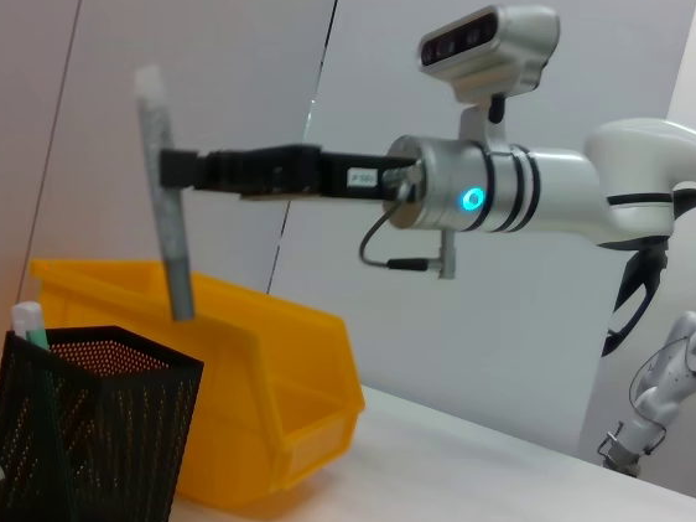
Query: Identify whichever of the spot at (186,118) and the spot at (316,241) lies farther from the camera.
Result: spot at (316,241)
Query: Given the spot at (253,295) and the spot at (477,403), return the one closer to the camera.
Result: spot at (253,295)
Query: Is the spot at (22,117) more than 400 mm from where the picture was taken?
Result: yes
Query: how far apart the spot at (576,504) and the spot at (253,295)
[mm] Digits only.
Result: 333
Query: What's the z-distance of the spot at (576,504) from the camera? [mm] Digits only.
Result: 659
Query: Camera-to-spot at (287,424) range? [mm] Digits only.
Result: 580
Query: The spot at (316,241) is how far from the spot at (186,118)? [mm] Digits only.
Result: 277
